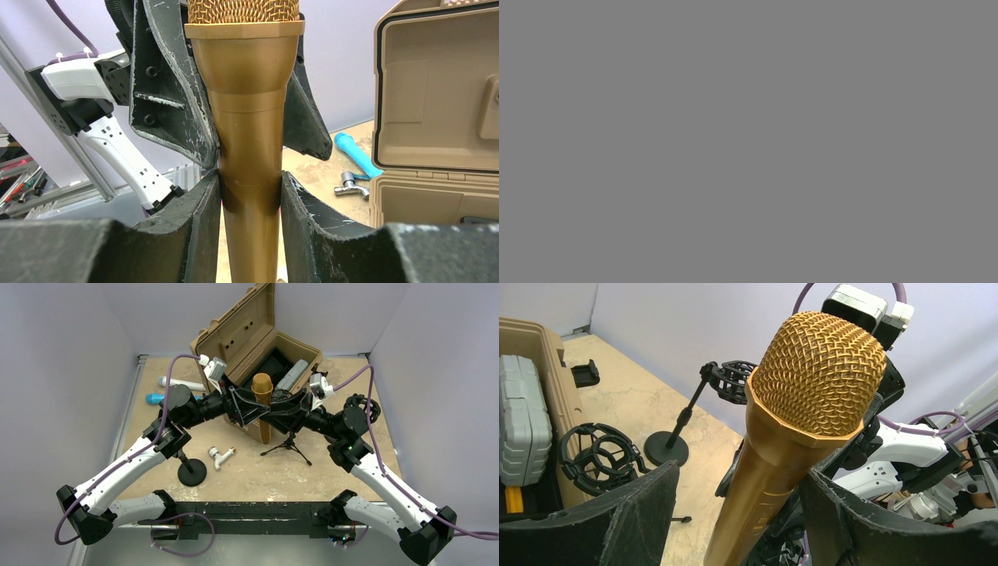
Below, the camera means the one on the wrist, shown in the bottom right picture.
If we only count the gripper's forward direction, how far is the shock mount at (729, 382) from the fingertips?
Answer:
25.4 cm.
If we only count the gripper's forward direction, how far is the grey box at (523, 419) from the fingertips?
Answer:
16.0 cm.
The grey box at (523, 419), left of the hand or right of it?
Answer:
Left.
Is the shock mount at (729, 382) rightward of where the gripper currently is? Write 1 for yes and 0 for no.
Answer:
0
